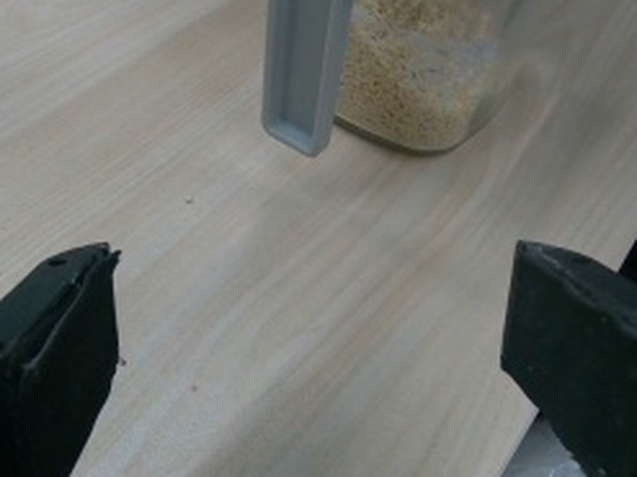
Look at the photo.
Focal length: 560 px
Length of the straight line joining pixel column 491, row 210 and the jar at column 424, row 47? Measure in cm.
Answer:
5.9cm
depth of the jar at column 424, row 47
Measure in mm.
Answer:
170mm
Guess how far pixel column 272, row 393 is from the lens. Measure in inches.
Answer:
5.8in
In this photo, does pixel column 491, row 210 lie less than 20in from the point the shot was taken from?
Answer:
yes
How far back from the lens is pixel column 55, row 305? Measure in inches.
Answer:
2.9in
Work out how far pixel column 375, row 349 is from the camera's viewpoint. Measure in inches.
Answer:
6.3in
